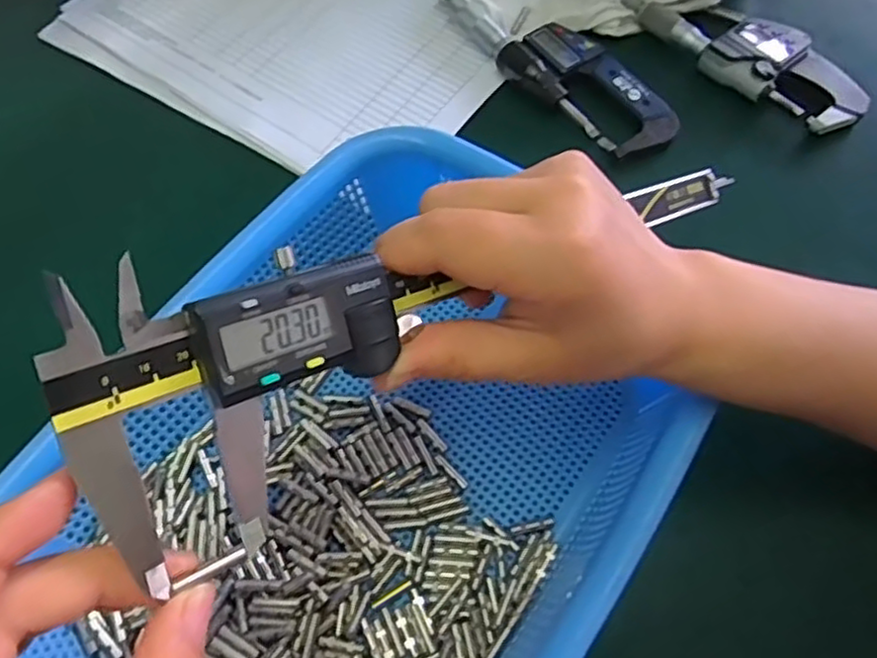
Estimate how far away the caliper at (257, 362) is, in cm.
24.1
